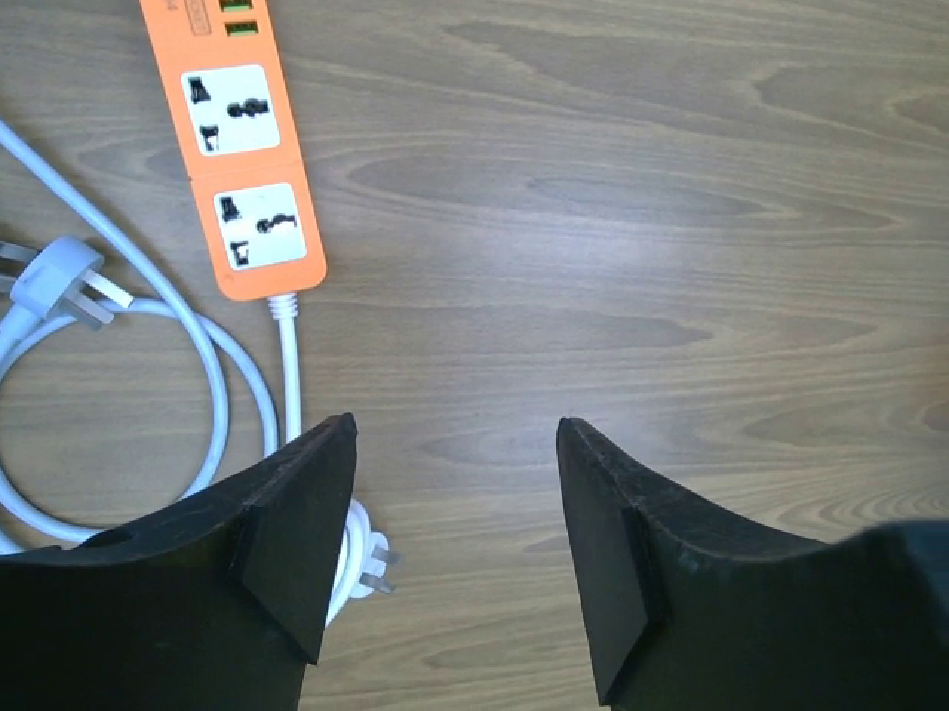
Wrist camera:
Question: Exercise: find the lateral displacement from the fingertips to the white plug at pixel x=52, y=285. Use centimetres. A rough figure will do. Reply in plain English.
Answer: I'd say 17cm left.

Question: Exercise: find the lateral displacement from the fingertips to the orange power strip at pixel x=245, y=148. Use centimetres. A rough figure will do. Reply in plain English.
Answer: I'd say 9cm left.

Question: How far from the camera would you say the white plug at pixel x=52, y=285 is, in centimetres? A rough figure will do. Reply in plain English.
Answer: 24cm.

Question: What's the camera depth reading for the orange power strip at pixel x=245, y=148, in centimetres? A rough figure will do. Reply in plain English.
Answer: Looks like 25cm.

